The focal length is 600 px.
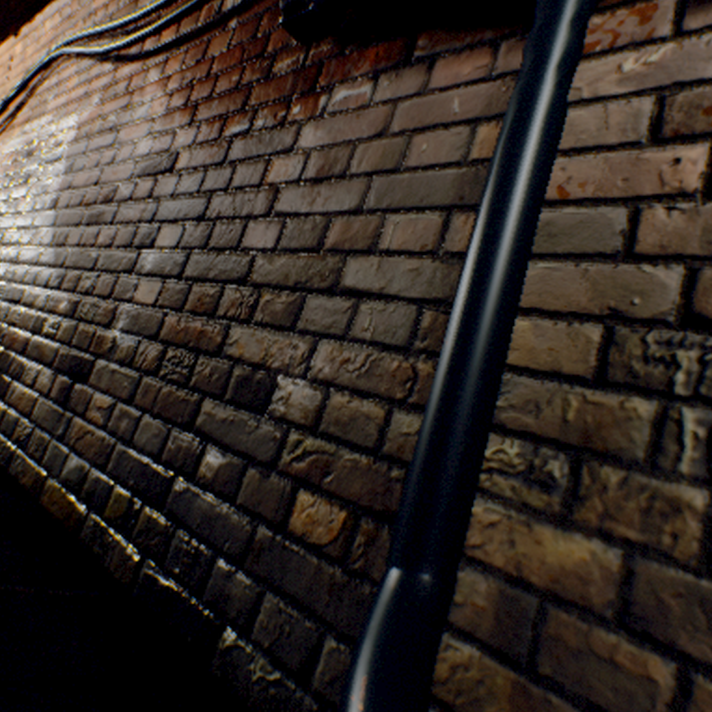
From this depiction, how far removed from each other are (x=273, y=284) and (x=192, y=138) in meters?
0.83

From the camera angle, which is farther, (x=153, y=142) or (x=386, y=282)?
(x=153, y=142)

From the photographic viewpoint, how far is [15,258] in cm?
273

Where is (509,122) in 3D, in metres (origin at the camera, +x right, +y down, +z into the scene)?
(0.24, -0.38, 0.94)

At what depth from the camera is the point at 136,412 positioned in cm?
157

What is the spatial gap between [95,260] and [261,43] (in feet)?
3.18

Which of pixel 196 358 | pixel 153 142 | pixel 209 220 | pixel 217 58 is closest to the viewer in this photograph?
pixel 196 358

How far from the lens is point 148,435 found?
1.50 m

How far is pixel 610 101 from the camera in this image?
0.95 meters

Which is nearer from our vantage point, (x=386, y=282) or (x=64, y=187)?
(x=386, y=282)

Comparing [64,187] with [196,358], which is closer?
[196,358]

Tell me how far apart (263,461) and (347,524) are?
253 mm

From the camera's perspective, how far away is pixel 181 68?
6.94 ft

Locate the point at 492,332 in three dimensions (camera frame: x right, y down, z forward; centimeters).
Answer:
(19, -4, 86)

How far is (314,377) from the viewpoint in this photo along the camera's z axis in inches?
46.9

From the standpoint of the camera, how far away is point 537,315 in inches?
36.5

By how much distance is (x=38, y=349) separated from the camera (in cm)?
216

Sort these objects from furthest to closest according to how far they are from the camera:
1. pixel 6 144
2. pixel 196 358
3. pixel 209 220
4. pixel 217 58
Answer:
pixel 6 144
pixel 217 58
pixel 209 220
pixel 196 358

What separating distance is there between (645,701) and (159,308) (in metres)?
1.40

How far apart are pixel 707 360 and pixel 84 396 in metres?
1.63

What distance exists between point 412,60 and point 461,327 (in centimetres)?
74

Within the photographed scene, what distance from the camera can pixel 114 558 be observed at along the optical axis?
1426 mm

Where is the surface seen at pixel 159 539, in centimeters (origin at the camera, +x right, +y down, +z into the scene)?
(-44, 40, 134)
